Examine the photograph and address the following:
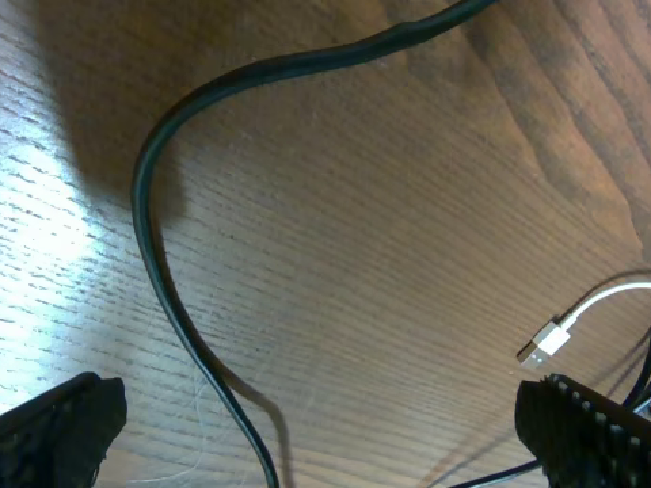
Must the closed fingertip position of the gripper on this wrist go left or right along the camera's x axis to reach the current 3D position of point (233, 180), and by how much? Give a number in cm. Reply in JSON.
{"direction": "left", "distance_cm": 2.7}

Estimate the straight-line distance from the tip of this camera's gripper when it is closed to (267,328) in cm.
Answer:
7.3

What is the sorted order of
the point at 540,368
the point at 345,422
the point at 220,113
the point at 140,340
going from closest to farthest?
the point at 220,113 → the point at 140,340 → the point at 345,422 → the point at 540,368

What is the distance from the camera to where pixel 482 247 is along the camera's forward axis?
17.8 centimetres

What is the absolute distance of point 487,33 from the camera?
0.444 ft

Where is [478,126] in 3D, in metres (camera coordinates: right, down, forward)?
(0.052, -0.040, 0.150)

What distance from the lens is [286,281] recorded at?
158mm

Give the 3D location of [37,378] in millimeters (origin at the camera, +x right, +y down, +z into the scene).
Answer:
(-97, 46, 147)

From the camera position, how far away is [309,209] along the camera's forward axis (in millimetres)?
147

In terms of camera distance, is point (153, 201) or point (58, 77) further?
point (153, 201)

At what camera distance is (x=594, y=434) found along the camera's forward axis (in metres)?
0.077

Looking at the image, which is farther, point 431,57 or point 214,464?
point 214,464

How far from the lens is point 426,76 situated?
0.136m

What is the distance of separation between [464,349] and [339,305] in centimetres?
7.4

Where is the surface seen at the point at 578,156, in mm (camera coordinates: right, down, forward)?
(98, -34, 170)

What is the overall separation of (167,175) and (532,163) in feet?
0.424

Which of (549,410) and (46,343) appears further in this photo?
(46,343)

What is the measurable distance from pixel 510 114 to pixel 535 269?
0.247 feet

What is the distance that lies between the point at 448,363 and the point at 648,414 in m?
0.191

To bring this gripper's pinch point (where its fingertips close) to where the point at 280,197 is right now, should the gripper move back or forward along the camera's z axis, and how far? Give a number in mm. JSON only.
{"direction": "forward", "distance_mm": 46}

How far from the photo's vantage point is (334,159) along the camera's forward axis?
141 mm

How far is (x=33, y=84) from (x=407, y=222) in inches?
4.70

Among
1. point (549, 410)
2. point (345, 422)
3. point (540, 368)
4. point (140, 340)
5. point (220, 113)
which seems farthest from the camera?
point (540, 368)

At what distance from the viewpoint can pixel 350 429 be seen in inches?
8.23

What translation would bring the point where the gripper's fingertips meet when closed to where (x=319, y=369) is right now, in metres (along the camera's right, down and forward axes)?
(-0.001, 0.018, 0.089)

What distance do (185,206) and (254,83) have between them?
4.2 centimetres

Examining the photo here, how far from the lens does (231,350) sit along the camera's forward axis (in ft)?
0.542
